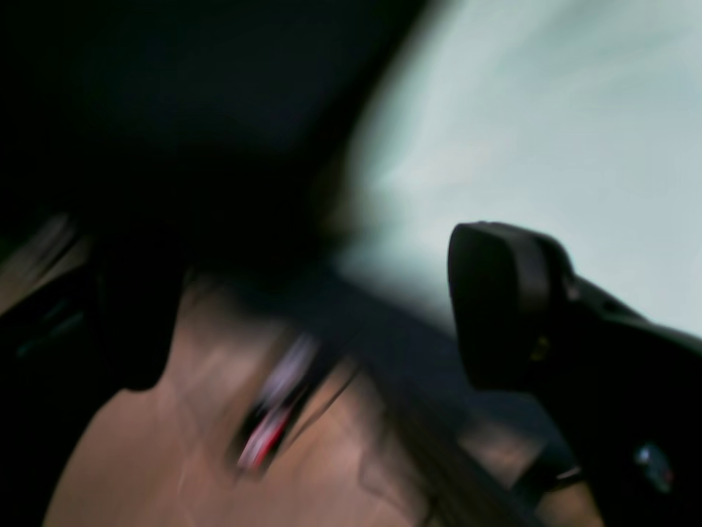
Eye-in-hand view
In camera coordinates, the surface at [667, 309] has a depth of 22 cm.
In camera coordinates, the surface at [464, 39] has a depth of 15 cm.
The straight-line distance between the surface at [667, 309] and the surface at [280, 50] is 23 cm.
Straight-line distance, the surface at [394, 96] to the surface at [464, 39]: 3 cm.
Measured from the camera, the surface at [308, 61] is 13 cm away.
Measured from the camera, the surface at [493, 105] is 16 cm away.
